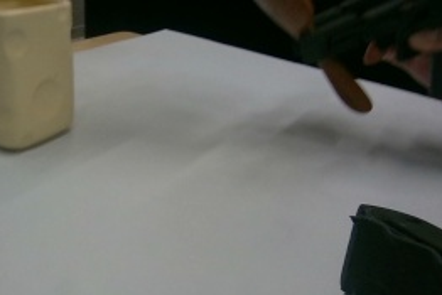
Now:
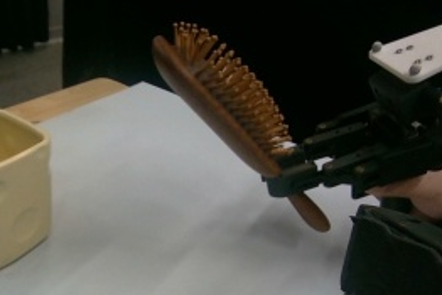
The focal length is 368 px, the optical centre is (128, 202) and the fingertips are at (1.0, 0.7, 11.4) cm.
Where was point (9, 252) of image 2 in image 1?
[30, 128]
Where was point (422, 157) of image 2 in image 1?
out of view
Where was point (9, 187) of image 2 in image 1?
[28, 41]
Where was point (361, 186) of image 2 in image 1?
[407, 28]
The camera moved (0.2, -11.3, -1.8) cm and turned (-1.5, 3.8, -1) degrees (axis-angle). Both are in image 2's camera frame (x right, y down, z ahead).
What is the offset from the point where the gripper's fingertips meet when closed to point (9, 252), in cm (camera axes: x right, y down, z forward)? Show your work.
Match in image 1: (30, 128)
Lens distortion: small
Without the rotation = (30, 128) rotated by (1.5, -3.8, 1) degrees = (4, 114)
Disparity in y = 114 − 252 = -138 px
Pixels from centre = 114 − 202 = -88 px
Depth = (focal length × move down − pixels from centre × move ahead) / disparity = (368 × (-11.3) − (-88) × (-1.8)) / (-138) = (-4158.4 − 158.4) / (-138) = -4316.8 / (-138) = 31.3 cm
Right of the camera = (x − centre x) × depth / focal length = (9 − 128) × 31.3 / 368 = -10.1 cm
Down from the camera = (y − centre y) × depth / focal length = (252 − 202) × 31.3 / 368 = 4.3 cm
Offset = (right, down, depth) − fingertips = (-10.1, 4.3, 31.3) − (1.0, 0.7, 11.4) = (-11.1, 3.6, 19.9) cm
Would the fingertips close on that exact spot? no
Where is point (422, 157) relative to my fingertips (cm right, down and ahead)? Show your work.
Match in image 1: out of view, so can't triangulate
Estimated depth ≈ 26.5 cm
Right of the camera ≈ 21.5 cm
Down from the camera ≈ -3.3 cm
Offset = (right, down, depth) − fingertips = (21.5, -3.3, 26.5) − (1.0, 0.7, 11.4) = (20.5, -4.0, 15.1) cm
Would the fingertips close on that exact spot? no
